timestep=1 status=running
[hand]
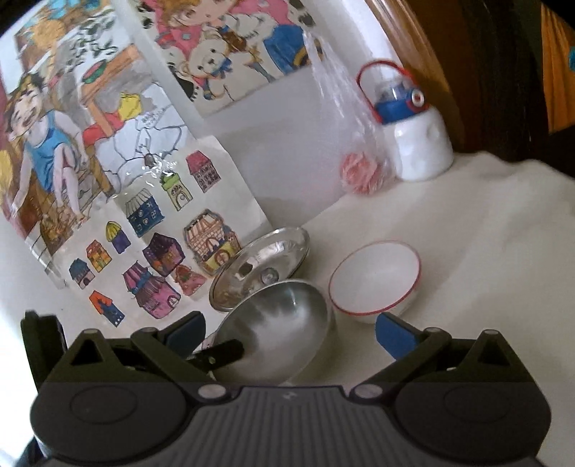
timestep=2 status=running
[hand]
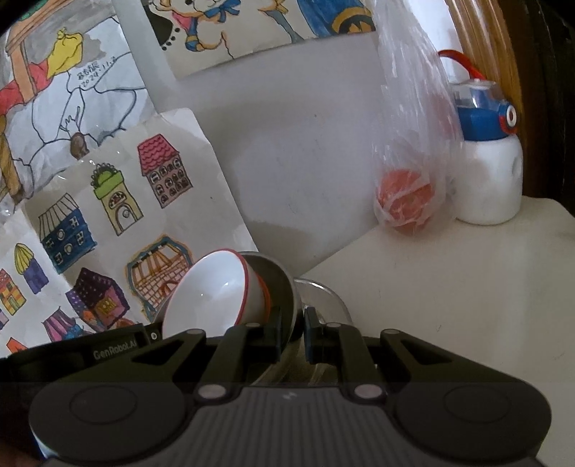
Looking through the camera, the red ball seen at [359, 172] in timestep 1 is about 39.2 cm away.
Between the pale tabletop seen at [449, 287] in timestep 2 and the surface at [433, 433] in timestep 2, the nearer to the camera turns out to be the surface at [433, 433] in timestep 2.
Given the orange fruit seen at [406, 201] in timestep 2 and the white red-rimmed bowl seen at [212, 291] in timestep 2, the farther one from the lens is the orange fruit.
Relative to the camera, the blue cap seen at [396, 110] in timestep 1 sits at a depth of 31.6 cm.
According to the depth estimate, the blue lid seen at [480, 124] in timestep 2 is 18.7 cm from the camera.
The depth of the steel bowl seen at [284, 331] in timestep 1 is 25.5 cm.
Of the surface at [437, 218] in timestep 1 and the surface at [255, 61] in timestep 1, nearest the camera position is the surface at [437, 218] in timestep 1.
